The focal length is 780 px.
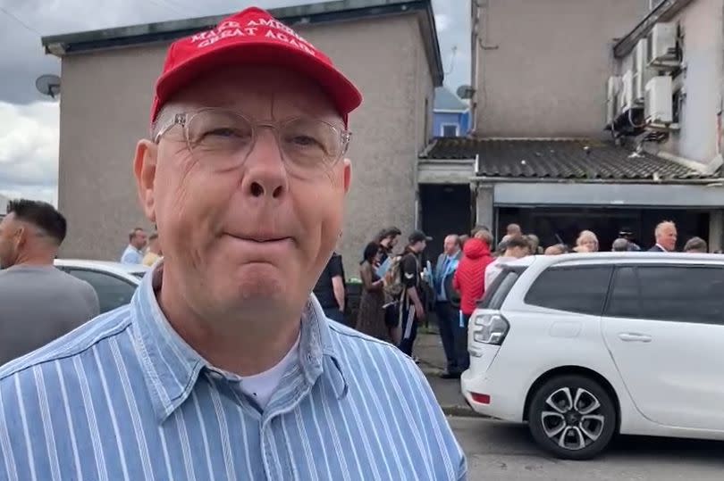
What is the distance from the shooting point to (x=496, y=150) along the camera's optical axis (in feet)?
55.1

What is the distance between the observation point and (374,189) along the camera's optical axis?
13844 mm

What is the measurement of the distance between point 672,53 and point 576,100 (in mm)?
3664

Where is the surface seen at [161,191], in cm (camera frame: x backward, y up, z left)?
(-144, 9, 37)

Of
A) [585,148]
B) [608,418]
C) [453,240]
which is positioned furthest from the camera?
[585,148]

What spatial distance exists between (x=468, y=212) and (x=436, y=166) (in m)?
2.53

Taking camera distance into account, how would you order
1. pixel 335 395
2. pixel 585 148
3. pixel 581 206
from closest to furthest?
pixel 335 395, pixel 581 206, pixel 585 148

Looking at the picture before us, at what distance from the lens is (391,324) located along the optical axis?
10.0 m

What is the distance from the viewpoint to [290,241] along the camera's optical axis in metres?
1.39

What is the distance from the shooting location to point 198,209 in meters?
1.35

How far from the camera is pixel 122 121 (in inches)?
559

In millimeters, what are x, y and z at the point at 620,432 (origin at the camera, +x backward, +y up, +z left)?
(-6883, -1702, -2292)

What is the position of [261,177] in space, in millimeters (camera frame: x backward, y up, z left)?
(-1357, 111, 176)

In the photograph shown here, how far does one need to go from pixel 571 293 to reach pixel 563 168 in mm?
7367

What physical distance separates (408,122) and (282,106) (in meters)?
12.5

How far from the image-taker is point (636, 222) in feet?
48.5

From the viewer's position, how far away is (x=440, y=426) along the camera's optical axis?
70.1 inches

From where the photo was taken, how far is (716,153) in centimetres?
1380

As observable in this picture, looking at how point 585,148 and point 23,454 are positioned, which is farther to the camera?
point 585,148

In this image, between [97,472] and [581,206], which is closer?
[97,472]

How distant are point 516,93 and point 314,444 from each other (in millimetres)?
18140

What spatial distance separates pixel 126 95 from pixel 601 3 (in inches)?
445

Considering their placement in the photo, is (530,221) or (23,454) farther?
(530,221)
